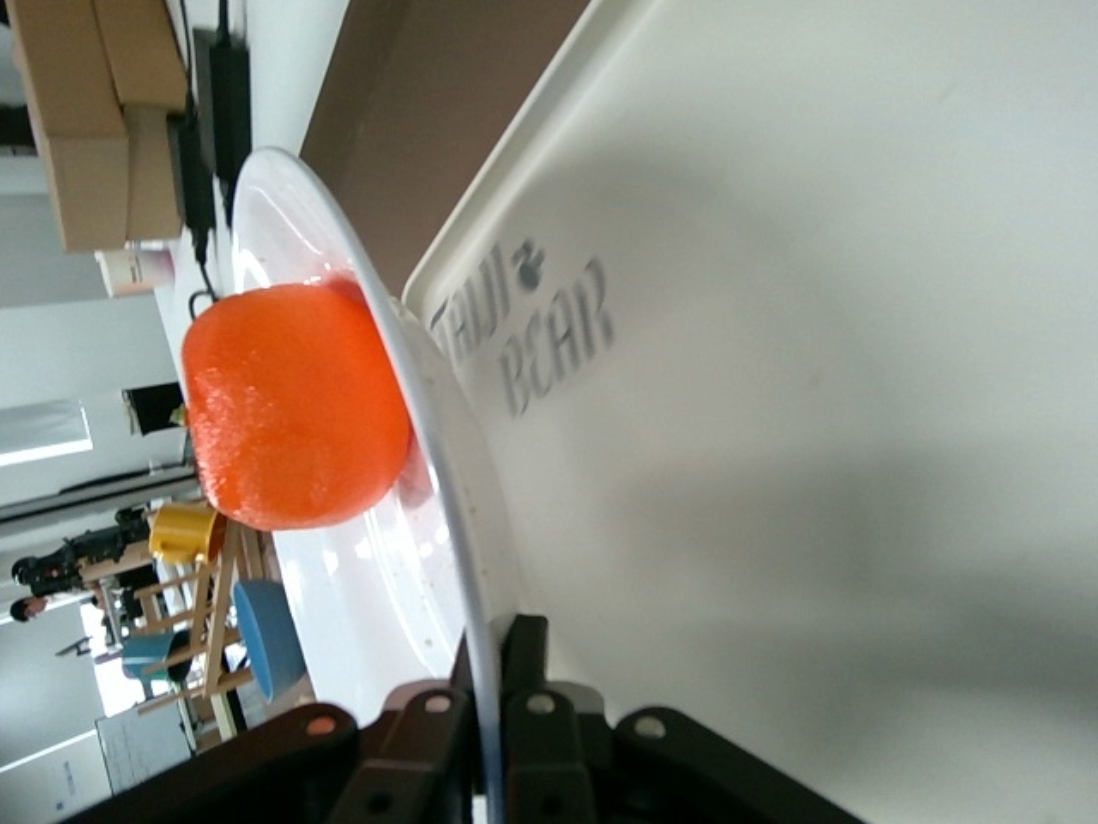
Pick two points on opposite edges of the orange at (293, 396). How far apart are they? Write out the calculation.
Physical size: about 6.4 cm
Edge pixels: (271, 289), (320, 526)
Size in the image = sqrt((320 - 271)^2 + (526 - 289)^2) = 242 px
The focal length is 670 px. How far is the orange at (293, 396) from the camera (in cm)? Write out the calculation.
Depth = focal length * physical size / size in the image = 670 * 6.4 / 242 = 17.7 cm
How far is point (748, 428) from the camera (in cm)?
19.1
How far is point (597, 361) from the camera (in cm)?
23.9
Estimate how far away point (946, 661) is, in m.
0.158
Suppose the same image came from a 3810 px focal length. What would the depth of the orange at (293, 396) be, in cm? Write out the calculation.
Depth = focal length * physical size / size in the image = 3810 * 6.4 / 242 = 100.8 cm
